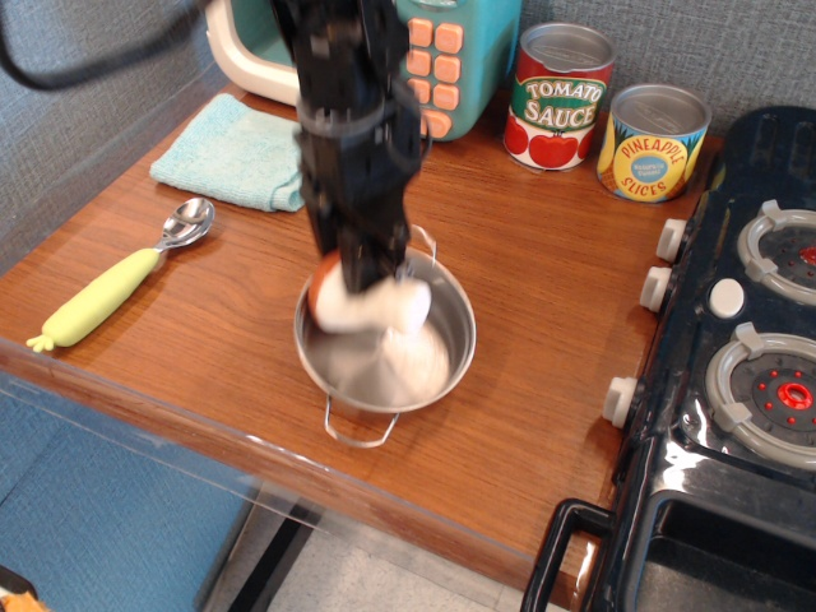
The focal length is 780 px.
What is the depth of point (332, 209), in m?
0.415
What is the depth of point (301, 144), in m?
0.401
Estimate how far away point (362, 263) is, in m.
0.390
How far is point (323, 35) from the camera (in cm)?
32.3
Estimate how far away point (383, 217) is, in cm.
36.6
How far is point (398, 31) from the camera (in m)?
0.329
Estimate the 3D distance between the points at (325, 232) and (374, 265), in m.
0.035
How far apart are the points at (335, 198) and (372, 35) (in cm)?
9.2
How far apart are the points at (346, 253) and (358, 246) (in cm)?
1.4
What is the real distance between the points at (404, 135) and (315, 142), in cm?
4.3
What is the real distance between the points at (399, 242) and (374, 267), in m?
0.058
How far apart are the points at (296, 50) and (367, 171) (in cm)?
6.7
